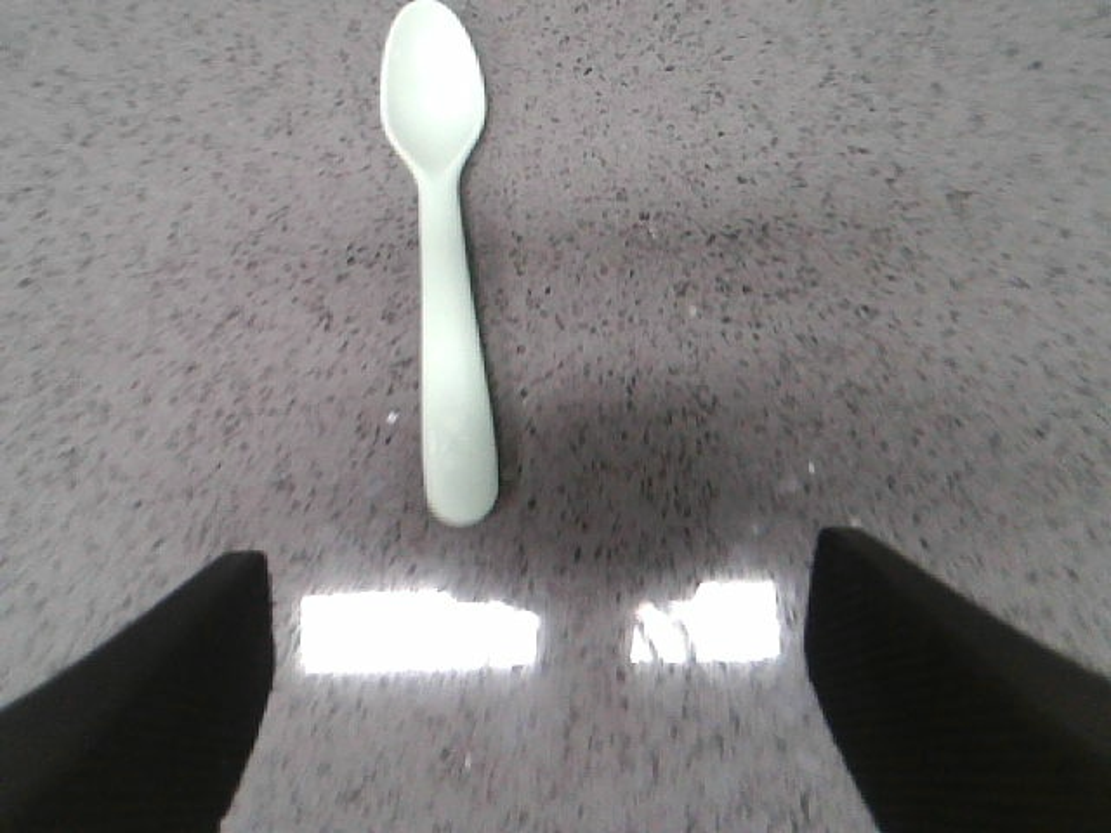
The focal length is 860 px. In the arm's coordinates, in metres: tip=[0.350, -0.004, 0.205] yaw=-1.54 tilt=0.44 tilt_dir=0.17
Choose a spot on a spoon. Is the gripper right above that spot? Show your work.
Spoon: at (434, 91)
Spot straight below the gripper: (557, 507)
Gap right in the image ≈ -0.038 m
Gap up in the image ≈ 0.126 m
Image right, in the arm's axes = (cos(yaw), sin(yaw)) = (cos(-1.54), sin(-1.54)) = (0.031, -1.000)
Image up, in the arm's axes = (-sin(yaw), cos(yaw)) = (1.000, 0.031)
Move = gap right × image right + gap up × image up = -0.038 × (0.031, -1.000) + 0.126 × (1.000, 0.031) = (0.125, 0.042) m
Target = tip + move = (0.350, -0.004) + (0.125, 0.042) = (0.475, 0.038) m
Length of the move = √(0.125² + 0.042²) = 0.132 m
Lined up (within 0.02 m)? 0.132 ≥ 0.02, so no
